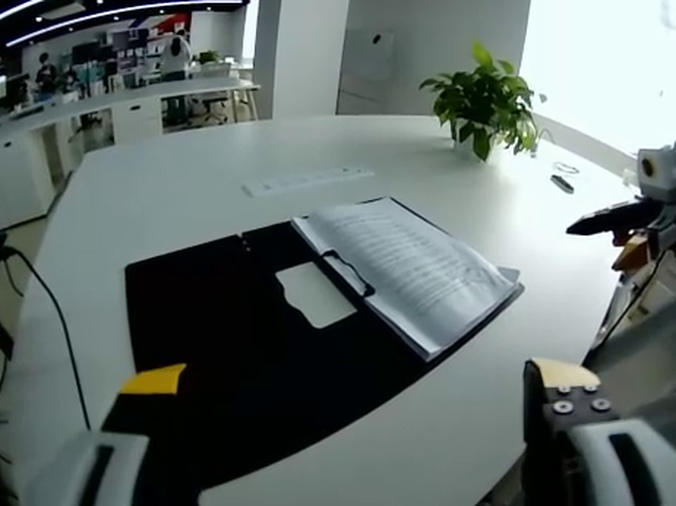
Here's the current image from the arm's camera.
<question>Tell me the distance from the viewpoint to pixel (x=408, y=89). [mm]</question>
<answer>The depth is 2841 millimeters.</answer>
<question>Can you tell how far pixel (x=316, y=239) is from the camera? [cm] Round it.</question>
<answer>It's roughly 45 centimeters from the lens.</answer>
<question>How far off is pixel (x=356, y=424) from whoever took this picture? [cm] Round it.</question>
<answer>Roughly 24 centimeters from the viewpoint.</answer>
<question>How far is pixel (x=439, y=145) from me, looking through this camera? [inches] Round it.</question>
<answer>Maybe 39 inches.</answer>
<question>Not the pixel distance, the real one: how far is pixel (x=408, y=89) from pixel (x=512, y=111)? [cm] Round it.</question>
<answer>I'd say 248 centimeters.</answer>
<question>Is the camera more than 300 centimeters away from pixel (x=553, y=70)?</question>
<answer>no</answer>
